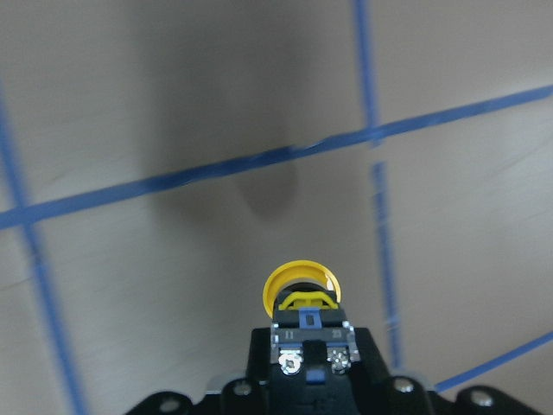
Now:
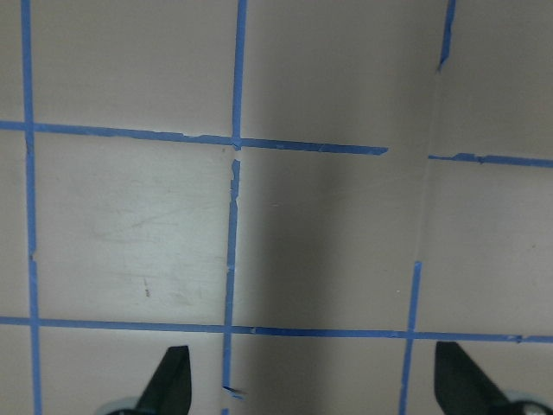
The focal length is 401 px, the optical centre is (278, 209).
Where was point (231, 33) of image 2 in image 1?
out of view
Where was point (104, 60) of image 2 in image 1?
[128, 56]
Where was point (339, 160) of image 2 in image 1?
[496, 121]
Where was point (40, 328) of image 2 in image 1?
out of view
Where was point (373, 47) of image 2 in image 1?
out of view
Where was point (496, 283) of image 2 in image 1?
out of view
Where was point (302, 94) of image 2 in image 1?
[437, 38]
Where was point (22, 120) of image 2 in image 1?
[3, 206]
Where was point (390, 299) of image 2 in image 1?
out of view
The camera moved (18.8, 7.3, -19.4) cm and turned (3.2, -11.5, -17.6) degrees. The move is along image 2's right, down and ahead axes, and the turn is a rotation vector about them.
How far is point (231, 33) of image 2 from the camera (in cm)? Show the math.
Match in image 1: out of view, so can't triangulate
Depth by eye ≈ 46.2 cm
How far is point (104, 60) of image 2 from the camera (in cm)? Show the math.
Match in image 1: (128, 56)
Lens distortion: small
Without the rotation = (128, 56) rotated by (-3.2, 11.5, 17.6) degrees = (261, 63)
Disparity in x = 261 − 104 = 157 px
Pixels from centre = 261 − 278 = -17 px
Depth = (focal length × move right − pixels from centre × move ahead) / disparity = (401 × 18.8 − (-17) × (-19.4)) / 157 = (7538.8 − 329.8) / 157 = 7209 / 157 = 45.9 cm
